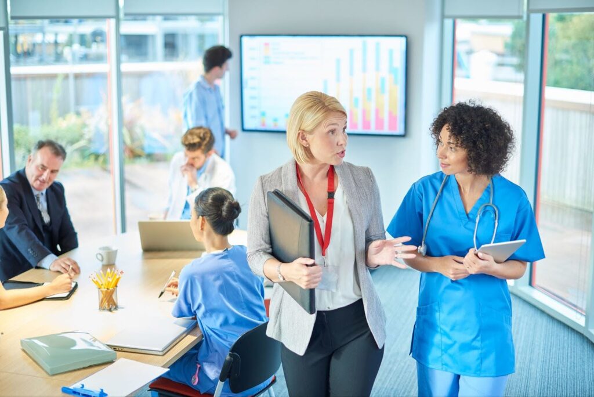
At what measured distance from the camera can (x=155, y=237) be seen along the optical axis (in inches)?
158

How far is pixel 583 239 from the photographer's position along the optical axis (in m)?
4.89

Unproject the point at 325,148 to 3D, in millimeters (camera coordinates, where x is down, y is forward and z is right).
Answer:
(-159, 2242, 90)

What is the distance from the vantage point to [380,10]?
580 centimetres

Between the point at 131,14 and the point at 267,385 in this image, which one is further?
the point at 131,14

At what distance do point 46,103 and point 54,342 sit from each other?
13.3ft

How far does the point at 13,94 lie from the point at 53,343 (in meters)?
3.80

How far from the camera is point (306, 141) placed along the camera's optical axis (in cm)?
228

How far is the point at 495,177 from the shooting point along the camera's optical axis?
252cm

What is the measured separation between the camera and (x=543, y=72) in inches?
204

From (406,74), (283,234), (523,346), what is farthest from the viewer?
(406,74)

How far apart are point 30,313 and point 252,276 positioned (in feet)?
3.21

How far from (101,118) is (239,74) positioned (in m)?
1.33

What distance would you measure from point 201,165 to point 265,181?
2.84 m

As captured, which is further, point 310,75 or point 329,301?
point 310,75

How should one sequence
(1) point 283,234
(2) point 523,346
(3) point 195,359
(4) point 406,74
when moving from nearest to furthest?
(1) point 283,234 → (3) point 195,359 → (2) point 523,346 → (4) point 406,74

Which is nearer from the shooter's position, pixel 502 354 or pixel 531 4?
pixel 502 354

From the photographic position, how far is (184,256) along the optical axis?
394cm

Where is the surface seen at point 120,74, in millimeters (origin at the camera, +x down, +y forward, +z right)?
(-1088, 6145, -1546)

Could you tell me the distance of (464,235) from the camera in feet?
8.18

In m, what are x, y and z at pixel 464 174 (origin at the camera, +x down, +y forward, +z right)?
(-0.09, 2.52, 0.61)

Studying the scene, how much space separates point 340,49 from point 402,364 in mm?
2799

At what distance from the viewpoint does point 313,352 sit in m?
2.21
